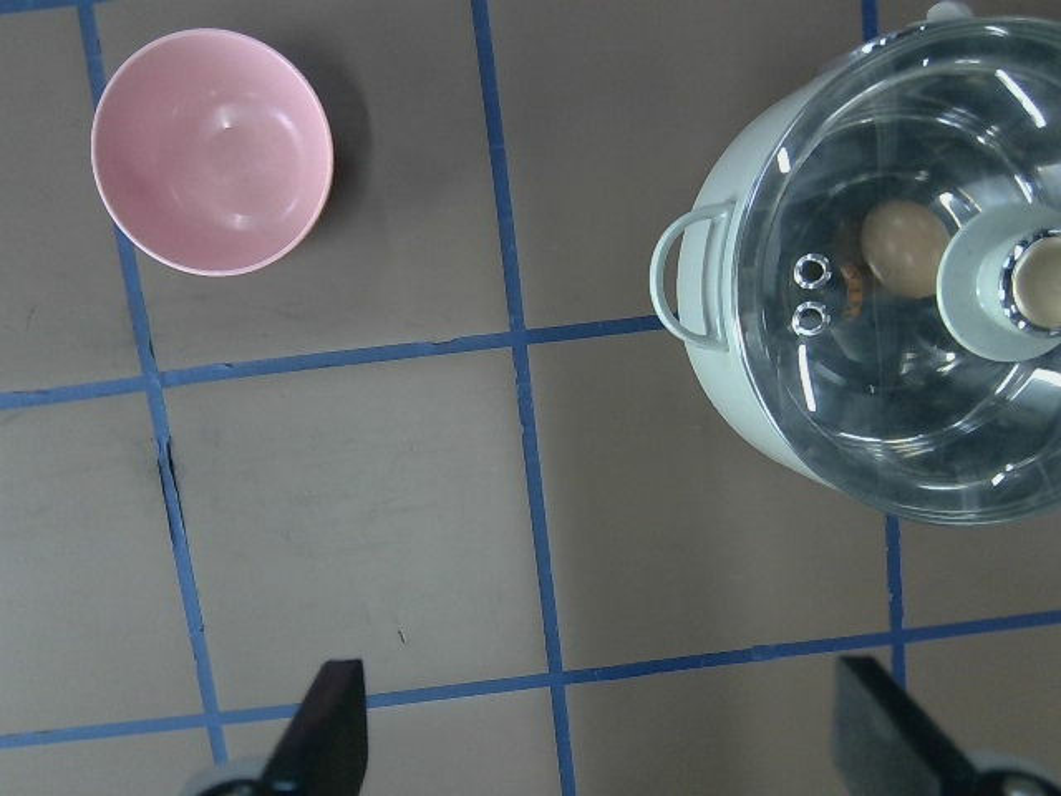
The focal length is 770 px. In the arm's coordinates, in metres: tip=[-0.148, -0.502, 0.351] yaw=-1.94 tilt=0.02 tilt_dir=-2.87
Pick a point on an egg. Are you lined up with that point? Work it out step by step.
Egg: pixel (904, 236)
Going straight down, the gripper lands at: (546, 421)
Offset right in the image ≈ 0.195 m
Offset up in the image ≈ 0.113 m
Image right, in the arm's axes = (cos(yaw), sin(yaw)) = (cos(-1.94), sin(-1.94)) = (-0.361, -0.933)
Image up, in the arm's axes = (-sin(yaw), cos(yaw)) = (0.933, -0.361)
Move = offset right · image right + offset up · image up = 0.195 · (-0.361, -0.933) + 0.113 · (0.933, -0.361) = (0.035, -0.223) m
Goal = tip + move = (-0.148, -0.502) + (0.035, -0.223) = (-0.113, -0.725) m
Length of the move = √(0.035² + (-0.223)²) = 0.226 m
Lined up (within 0.02 m)? 0.226 ≥ 0.02, so no
